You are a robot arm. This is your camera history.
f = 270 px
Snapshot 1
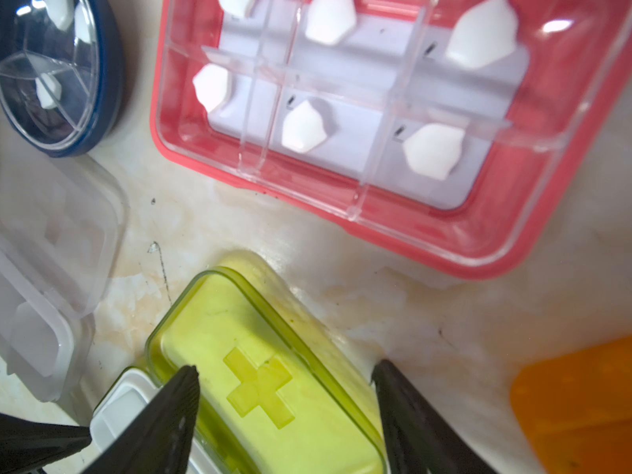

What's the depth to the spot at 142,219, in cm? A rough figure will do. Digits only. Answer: 12
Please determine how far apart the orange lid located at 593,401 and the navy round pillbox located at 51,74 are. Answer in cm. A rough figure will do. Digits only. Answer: 22
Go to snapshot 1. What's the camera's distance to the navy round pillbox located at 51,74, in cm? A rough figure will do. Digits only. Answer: 11
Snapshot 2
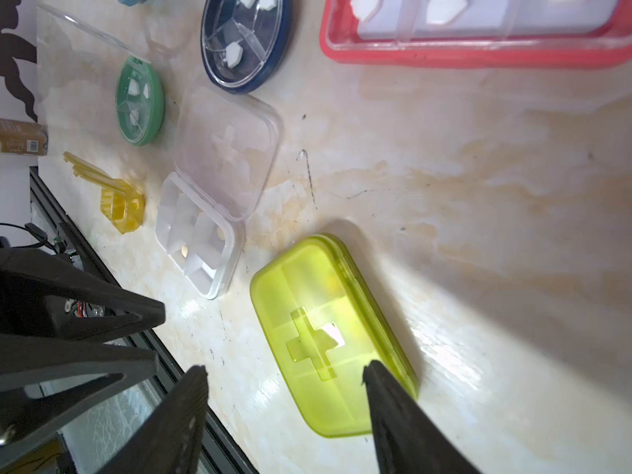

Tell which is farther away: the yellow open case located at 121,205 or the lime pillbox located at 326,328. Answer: yellow open case
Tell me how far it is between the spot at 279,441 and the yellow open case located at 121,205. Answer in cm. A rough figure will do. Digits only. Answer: 26
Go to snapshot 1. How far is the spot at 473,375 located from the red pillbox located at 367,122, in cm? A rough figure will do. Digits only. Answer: 8
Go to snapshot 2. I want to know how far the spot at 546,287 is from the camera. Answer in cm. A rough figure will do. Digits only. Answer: 12
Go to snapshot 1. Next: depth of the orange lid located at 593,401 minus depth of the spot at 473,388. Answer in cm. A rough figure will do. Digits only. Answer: -2
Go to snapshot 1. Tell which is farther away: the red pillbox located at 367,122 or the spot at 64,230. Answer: spot at 64,230
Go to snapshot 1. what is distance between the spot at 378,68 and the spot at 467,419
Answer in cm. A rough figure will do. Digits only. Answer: 11
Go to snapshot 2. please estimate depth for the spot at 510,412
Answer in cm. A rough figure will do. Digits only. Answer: 13
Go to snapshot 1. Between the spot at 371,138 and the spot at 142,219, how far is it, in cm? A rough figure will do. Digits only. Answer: 11
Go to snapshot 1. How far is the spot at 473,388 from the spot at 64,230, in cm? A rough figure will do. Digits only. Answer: 20
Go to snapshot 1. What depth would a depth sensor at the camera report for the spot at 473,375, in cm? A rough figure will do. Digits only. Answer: 10
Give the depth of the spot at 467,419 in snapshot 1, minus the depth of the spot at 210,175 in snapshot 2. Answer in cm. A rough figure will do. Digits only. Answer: -11
